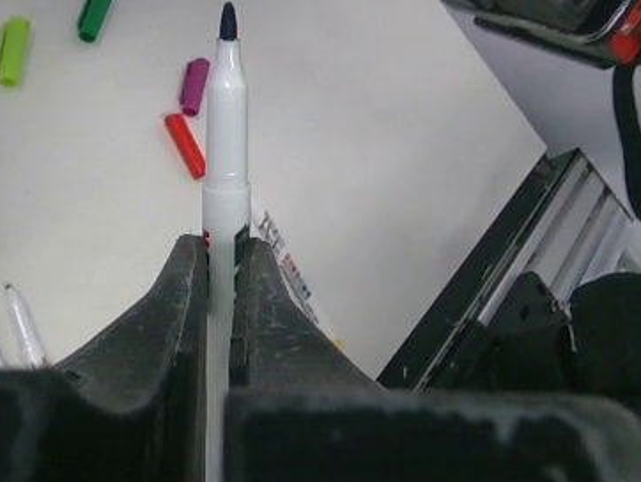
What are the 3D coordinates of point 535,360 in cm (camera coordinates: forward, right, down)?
(47.1, 13.8, 7.6)

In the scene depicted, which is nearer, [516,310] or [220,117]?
[220,117]

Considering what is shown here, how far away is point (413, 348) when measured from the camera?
490 millimetres

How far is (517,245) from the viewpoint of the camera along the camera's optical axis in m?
0.597

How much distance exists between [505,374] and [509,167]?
8.44 inches

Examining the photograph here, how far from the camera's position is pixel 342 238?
1.570ft

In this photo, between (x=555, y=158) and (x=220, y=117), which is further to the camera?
(x=555, y=158)

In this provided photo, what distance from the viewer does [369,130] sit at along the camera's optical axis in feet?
1.737

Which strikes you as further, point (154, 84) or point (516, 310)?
point (516, 310)

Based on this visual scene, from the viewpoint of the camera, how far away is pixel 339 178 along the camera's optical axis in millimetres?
494

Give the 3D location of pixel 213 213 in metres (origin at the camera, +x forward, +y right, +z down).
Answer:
(0.136, -0.021, -0.006)

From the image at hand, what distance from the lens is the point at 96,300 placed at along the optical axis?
35.6 cm

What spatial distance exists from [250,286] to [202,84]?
1.136ft

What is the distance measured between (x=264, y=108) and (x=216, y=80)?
0.350 metres

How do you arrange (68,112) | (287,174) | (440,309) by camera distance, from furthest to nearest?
(440,309) > (287,174) > (68,112)

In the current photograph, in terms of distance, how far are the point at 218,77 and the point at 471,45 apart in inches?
24.07

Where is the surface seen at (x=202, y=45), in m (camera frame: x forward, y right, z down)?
(0.454, -0.080, -0.132)

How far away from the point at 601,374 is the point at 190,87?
299 mm

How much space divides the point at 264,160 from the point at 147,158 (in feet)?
0.280

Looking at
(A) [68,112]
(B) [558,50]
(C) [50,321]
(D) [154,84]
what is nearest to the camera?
(B) [558,50]

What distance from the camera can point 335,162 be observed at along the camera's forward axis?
1.630 ft

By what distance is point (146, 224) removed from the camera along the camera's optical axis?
0.388 m

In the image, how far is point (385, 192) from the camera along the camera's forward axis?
51.9 centimetres
